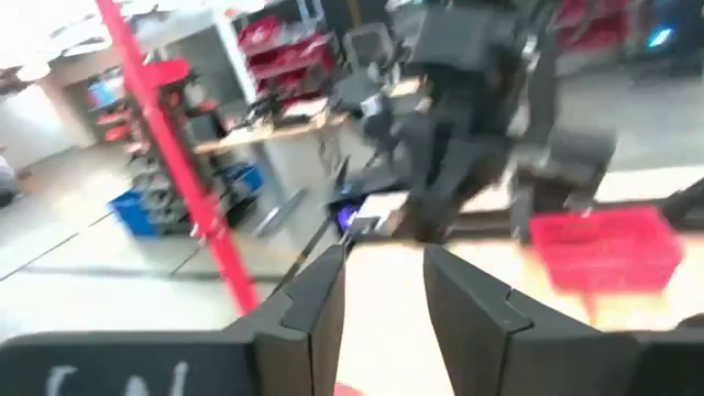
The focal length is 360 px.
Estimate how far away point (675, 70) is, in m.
3.10
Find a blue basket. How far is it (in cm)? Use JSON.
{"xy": [125, 205], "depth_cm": 343.4}
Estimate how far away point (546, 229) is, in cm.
53.1
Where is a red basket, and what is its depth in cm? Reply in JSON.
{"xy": [609, 251], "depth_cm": 48.1}
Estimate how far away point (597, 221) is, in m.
0.50
